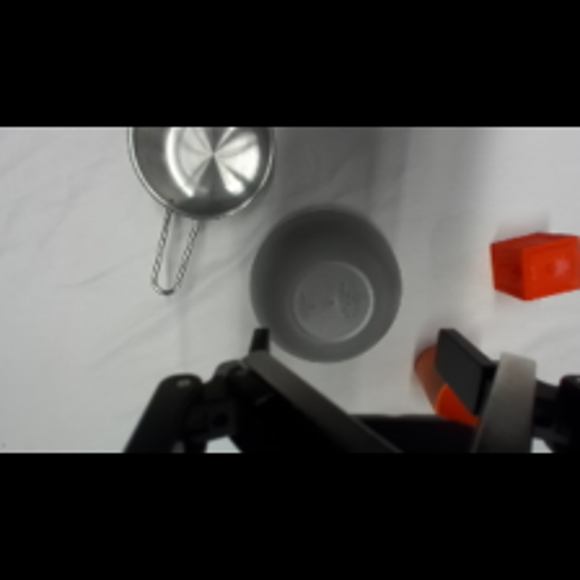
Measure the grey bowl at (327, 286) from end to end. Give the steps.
Real size ≈ 16.6 cm
Endpoints: (326, 211), (326, 361)
Apparent size = 361 - 211 = 150 px
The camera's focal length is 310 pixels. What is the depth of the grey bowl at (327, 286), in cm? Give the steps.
Distance from the camera = focal length · real size / apparent size = 310 · 16.6 / 150 = 34.3 cm
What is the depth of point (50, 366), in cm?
39.0
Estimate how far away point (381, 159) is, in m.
0.35
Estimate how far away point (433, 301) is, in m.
0.38
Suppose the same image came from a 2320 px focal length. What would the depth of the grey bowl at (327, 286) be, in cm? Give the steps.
Distance from the camera = focal length · real size / apparent size = 2320 · 16.6 / 150 = 256.7 cm
